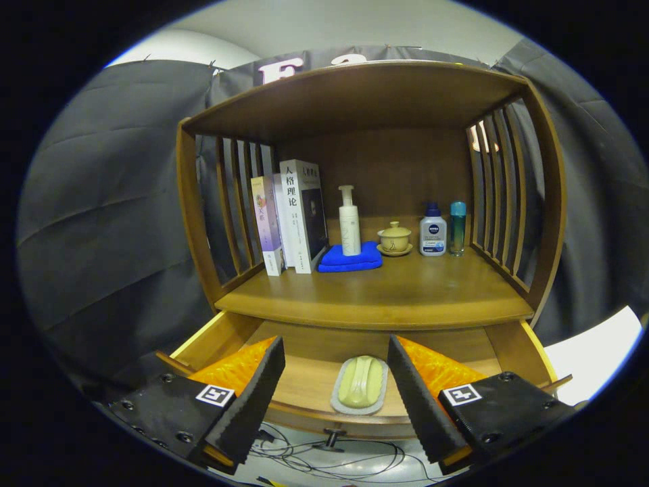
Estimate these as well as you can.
From the camera's viewpoint, the farther of the countertop at (389, 294) and the lidded tea cup at (395, 239) is the lidded tea cup.
For the grey dish at (360, 384) versus the white pump bottle at (349, 223), closer to the camera is the grey dish.
The Euclidean distance from the grey dish at (360, 384) to the lidded tea cup at (395, 239) measures 35.2 cm.
The estimated depth of the white lotion bottle at (433, 231) from the camera is 44.9 cm.
Pixel (205, 257) sits 34.9 cm from the camera.
